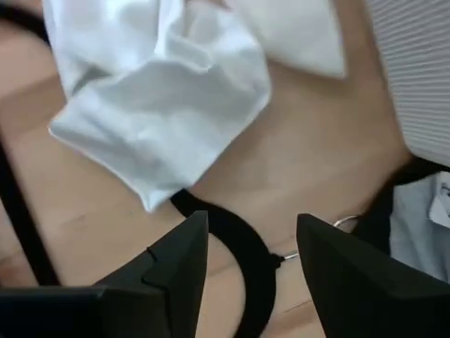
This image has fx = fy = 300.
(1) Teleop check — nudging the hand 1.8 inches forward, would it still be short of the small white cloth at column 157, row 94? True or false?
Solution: True
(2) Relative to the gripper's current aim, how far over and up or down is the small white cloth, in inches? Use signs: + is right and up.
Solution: -2.0, 1.5
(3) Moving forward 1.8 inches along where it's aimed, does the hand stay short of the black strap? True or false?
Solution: True
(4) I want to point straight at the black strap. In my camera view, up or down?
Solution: down
